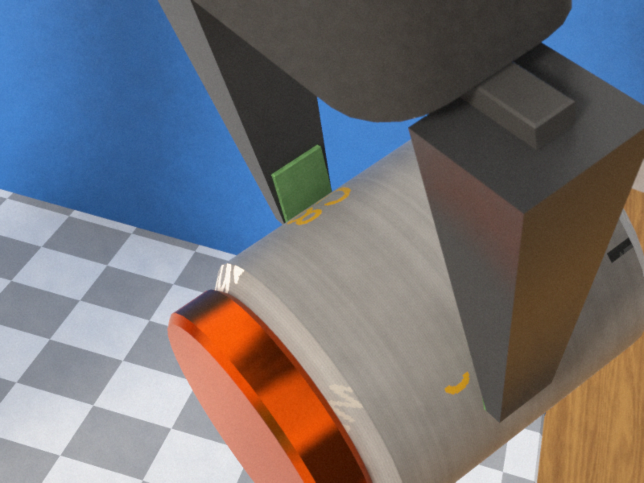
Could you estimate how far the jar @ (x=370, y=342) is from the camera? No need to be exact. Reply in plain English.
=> Close to 29 centimetres.
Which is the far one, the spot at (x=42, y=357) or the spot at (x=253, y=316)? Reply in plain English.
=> The spot at (x=42, y=357) is the more distant one.
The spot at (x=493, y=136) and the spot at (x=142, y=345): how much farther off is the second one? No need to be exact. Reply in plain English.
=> It's 52 centimetres deeper.
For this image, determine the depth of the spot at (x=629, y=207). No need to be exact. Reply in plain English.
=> That's 293 centimetres.
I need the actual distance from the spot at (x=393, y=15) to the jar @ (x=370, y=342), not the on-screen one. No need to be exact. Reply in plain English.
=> Just about 11 centimetres.
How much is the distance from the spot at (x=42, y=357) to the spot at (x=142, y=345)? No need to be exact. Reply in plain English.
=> 6 centimetres or so.
